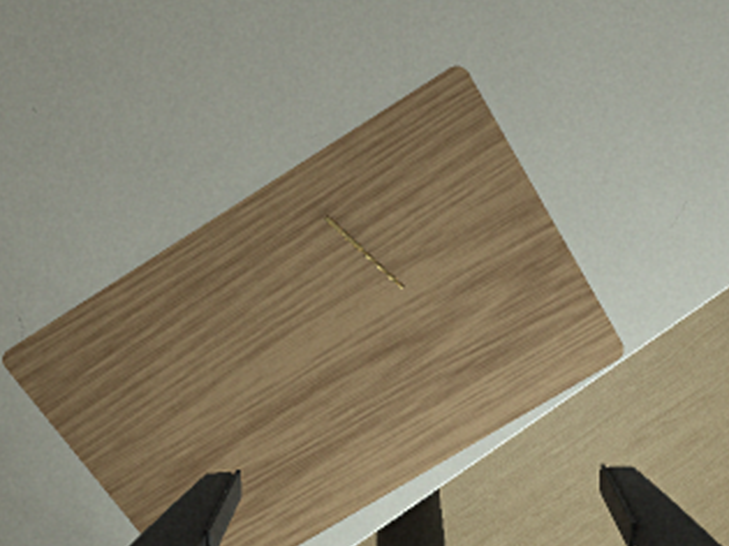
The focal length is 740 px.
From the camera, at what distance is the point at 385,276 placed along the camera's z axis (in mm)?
458

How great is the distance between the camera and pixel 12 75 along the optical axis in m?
0.444

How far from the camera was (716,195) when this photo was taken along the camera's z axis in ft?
1.441

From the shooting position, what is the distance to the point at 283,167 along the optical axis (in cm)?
44.8

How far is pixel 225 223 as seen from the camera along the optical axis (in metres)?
0.456

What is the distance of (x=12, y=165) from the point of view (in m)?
0.455

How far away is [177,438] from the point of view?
0.484m

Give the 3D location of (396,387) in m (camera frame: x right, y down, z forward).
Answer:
(0.021, 0.074, 0.472)

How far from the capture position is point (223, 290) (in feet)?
1.521

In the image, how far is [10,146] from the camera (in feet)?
1.485

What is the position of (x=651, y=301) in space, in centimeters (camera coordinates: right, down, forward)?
(18.1, 1.8, 45.4)
